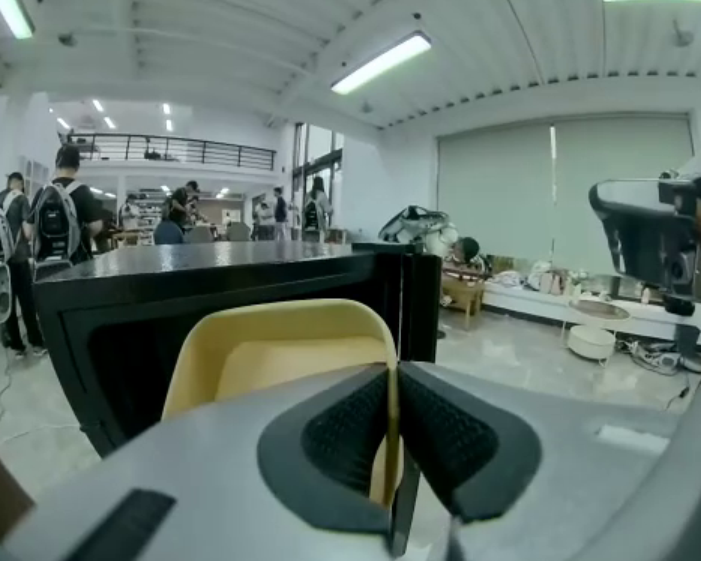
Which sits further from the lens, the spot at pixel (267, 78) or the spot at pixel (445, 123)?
the spot at pixel (445, 123)
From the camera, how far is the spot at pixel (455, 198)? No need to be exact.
299 cm
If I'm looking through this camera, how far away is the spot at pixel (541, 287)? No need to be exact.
212 cm
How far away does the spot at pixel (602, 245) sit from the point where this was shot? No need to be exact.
161 cm
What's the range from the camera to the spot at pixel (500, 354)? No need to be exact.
173 cm
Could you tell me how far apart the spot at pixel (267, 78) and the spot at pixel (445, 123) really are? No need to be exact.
245 cm
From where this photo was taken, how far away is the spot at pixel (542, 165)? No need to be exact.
195 cm
